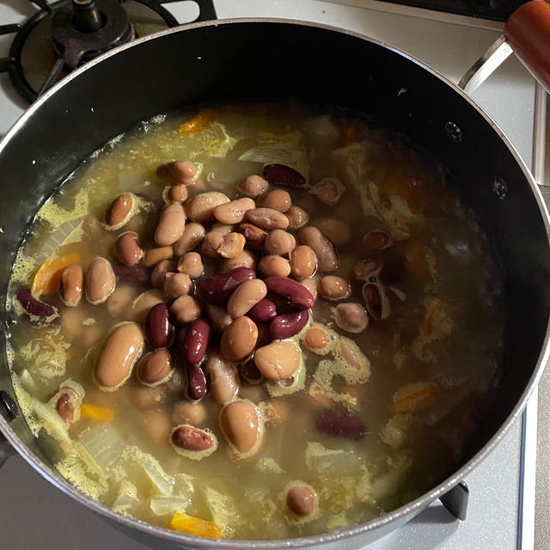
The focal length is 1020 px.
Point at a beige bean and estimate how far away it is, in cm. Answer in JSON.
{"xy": [119, 356], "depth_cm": 36.1}
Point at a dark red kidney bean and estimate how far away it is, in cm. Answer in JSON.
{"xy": [224, 285], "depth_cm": 36.5}
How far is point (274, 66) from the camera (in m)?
0.416
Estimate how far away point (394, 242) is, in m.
0.398
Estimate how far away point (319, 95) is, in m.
0.428
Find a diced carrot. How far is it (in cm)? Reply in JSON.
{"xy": [195, 526], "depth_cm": 33.9}
